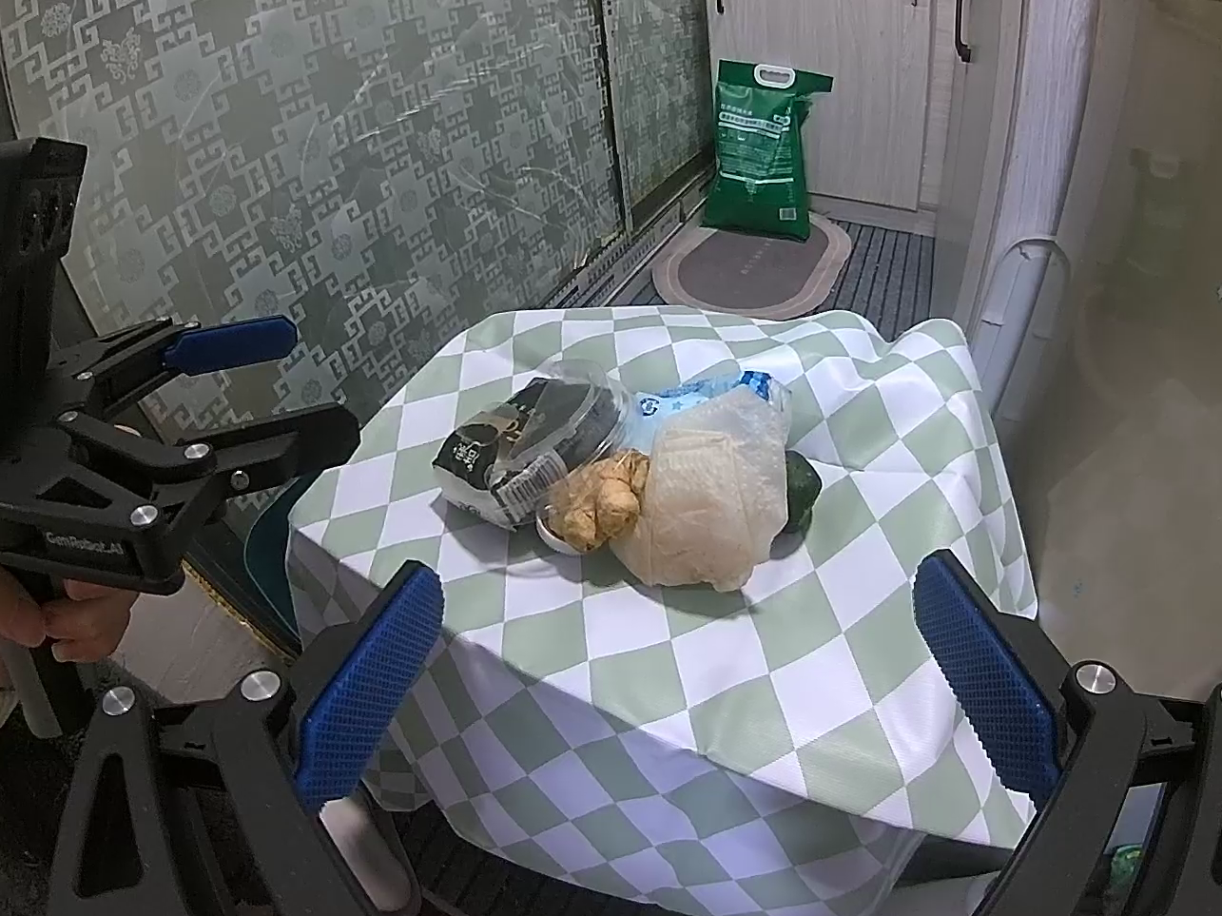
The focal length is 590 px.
Q1. wondering how long the translucent bag at 716,485 is
Reply in plain English.
A1. I'd guess 7.5 centimeters.

Q2. narrower than 2.3 centimeters, the translucent bag at 716,485?
A2. no

Q3. Hey, which is nearer the camera, the green-and-white checked cloth at 753,755 or the green sack at 759,193? Reply in plain English.
A3. The green-and-white checked cloth is the nearer one.

